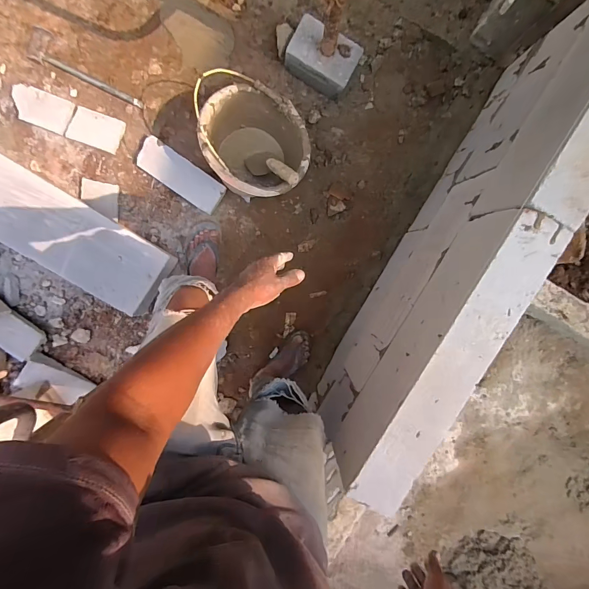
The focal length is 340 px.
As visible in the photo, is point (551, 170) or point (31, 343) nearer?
point (551, 170)

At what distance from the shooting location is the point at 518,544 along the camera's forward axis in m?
1.289

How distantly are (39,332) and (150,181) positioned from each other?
59.3 cm

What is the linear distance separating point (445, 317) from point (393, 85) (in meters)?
0.957

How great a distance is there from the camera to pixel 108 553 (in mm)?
171

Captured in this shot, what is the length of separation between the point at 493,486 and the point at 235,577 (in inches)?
56.11

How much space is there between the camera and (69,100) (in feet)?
3.510

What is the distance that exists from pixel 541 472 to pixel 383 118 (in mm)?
1447

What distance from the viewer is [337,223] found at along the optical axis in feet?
3.937

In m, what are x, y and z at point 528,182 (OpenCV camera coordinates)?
(0.422, -0.201, 0.606)

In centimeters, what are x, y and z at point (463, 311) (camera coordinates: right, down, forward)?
(29.6, 3.0, 58.6)

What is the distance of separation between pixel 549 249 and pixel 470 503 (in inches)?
45.12

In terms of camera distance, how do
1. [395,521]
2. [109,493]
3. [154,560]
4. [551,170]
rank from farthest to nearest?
1. [395,521]
2. [551,170]
3. [154,560]
4. [109,493]

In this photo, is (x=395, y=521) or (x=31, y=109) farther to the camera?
(x=395, y=521)

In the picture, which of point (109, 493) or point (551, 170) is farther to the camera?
point (551, 170)

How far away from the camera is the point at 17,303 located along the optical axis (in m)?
1.084

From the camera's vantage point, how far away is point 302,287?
120.7 cm

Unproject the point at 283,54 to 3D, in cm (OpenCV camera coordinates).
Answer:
(-3.3, -76.9, 110.2)

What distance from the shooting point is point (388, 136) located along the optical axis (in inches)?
47.31

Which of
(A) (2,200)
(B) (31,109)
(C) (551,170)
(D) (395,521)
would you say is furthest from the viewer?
(D) (395,521)

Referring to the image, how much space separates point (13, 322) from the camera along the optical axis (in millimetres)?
1054

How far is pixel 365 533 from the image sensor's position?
4.190 feet

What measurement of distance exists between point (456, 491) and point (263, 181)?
132.7 centimetres
